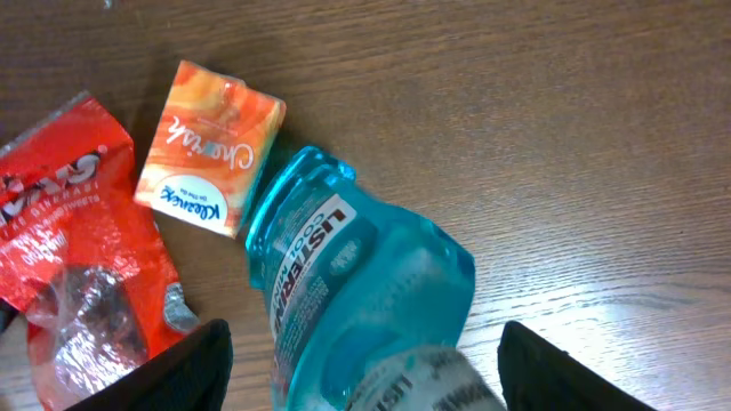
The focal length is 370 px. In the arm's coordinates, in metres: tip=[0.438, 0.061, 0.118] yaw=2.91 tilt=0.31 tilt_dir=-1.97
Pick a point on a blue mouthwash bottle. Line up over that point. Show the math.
Blue mouthwash bottle: pixel (355, 284)
Spot straight below the gripper: (361, 340)
Offset right in the picture ≈ -0.002 m
Offset up in the picture ≈ 0.011 m
Picture right, in the arm's axes = (cos(yaw), sin(yaw)) = (cos(2.91), sin(2.91)) = (-0.973, 0.230)
Picture up, in the arm's axes = (-sin(yaw), cos(yaw)) = (-0.230, -0.973)
Move = offset right × picture right + offset up × picture up = -0.002 × (-0.973, 0.230) + 0.011 × (-0.230, -0.973) = (-0.001, -0.011) m
New position = tip + move = (0.438, 0.061) + (-0.001, -0.011) = (0.437, 0.050) m
Distance to move = √((-0.001)² + (-0.011)²) = 0.011 m
Lined up before moving (within 0.02 m)? 0.011 < 0.02, so yes
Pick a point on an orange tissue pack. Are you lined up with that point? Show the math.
Orange tissue pack: pixel (210, 148)
Spot straight below the gripper: (361, 340)
Offset right in the picture ≈ -0.072 m
Offset up in the picture ≈ 0.051 m
Picture right, in the arm's axes = (cos(yaw), sin(yaw)) = (cos(2.91), sin(2.91)) = (-0.973, 0.230)
Picture up, in the arm's axes = (-sin(yaw), cos(yaw)) = (-0.230, -0.973)
Move = offset right × picture right + offset up × picture up = -0.072 × (-0.973, 0.230) + 0.051 × (-0.230, -0.973) = (0.058, -0.066) m
New position = tip + move = (0.438, 0.061) + (0.058, -0.066) = (0.496, -0.005) m
Distance to move = √(0.058² + (-0.066)²) = 0.088 m
Lined up (within 0.02 m)? 0.088 ≥ 0.02, so no
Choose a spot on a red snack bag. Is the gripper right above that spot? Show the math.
Red snack bag: pixel (69, 239)
Spot straight below the gripper: (361, 340)
Offset right in the picture ≈ -0.138 m
Offset up in the picture ≈ 0.006 m
Picture right, in the arm's axes = (cos(yaw), sin(yaw)) = (cos(2.91), sin(2.91)) = (-0.973, 0.230)
Picture up, in the arm's axes = (-sin(yaw), cos(yaw)) = (-0.230, -0.973)
Move = offset right × picture right + offset up × picture up = -0.138 × (-0.973, 0.230) + 0.006 × (-0.230, -0.973) = (0.133, -0.038) m
New position = tip + move = (0.438, 0.061) + (0.133, -0.038) = (0.571, 0.023) m
Distance to move = √(0.133² + (-0.038)²) = 0.138 m
Lined up (within 0.02 m)? 0.138 ≥ 0.02, so no
